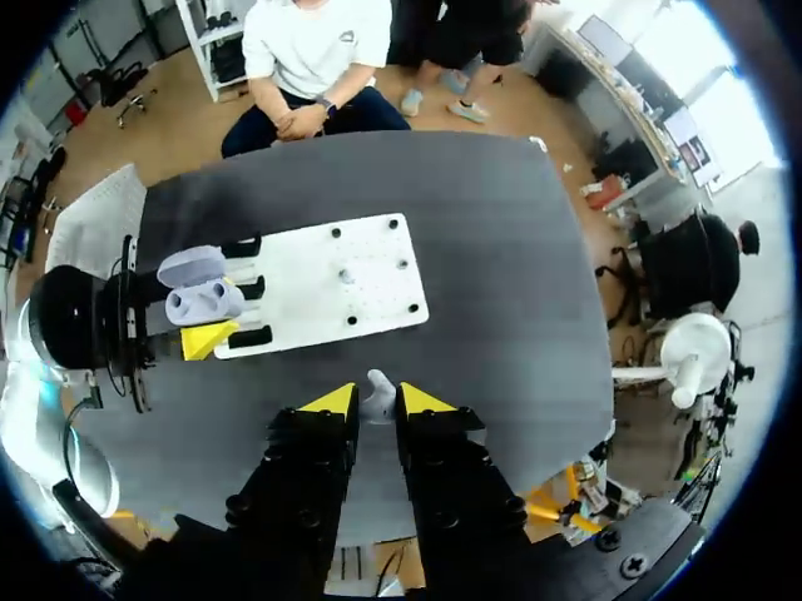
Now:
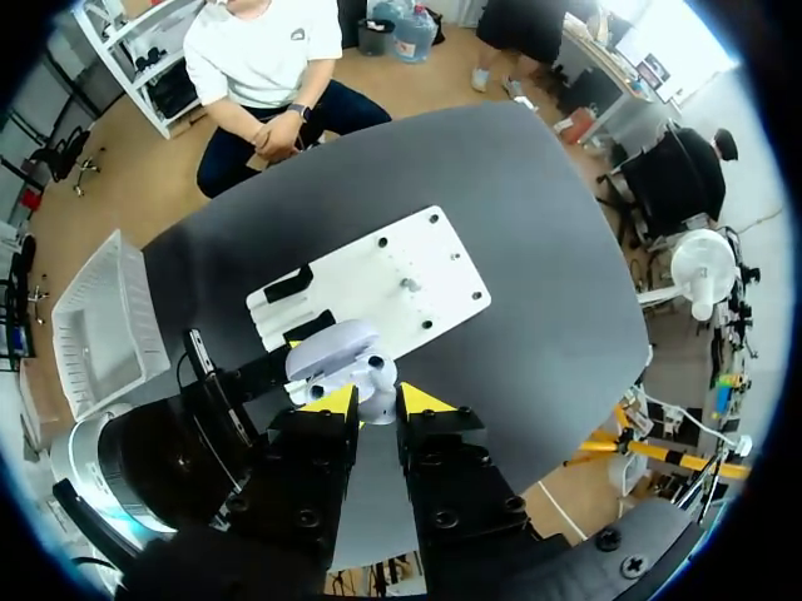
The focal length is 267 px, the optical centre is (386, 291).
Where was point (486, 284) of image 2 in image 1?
[427, 300]
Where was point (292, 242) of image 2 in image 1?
[263, 213]
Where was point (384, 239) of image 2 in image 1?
[337, 230]
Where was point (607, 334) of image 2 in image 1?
[561, 395]
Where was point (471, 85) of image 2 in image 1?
[510, 126]
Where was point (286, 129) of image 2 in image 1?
[309, 120]
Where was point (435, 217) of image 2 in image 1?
[395, 222]
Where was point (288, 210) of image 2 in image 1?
[270, 186]
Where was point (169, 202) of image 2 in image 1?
[197, 160]
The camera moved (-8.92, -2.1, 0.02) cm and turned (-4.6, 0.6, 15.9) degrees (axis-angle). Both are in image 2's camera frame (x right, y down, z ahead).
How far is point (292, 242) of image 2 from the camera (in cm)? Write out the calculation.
Match in image 1: (263, 213)
Lens distortion: too large to triangulate
Estimated depth ≈ 34.5 cm
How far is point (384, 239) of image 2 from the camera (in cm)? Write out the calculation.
Match in image 1: (337, 230)
Lens distortion: small
With the camera's turn undone = (337, 230) rotated by (4.6, -0.6, -15.9) degrees = (315, 224)
Parallax in x = 315 − 384 = -69 px
Pixels from centre = 315 − 386 = -71 px
Depth = (focal length × move right − pixels from centre × move ahead) / parallax = (267 × (-8.92) − (-71) × 0.02) / (-69) = (-2381.64 − (-1.42)) / (-69) = -2380.22 / (-69) = 34.5 cm
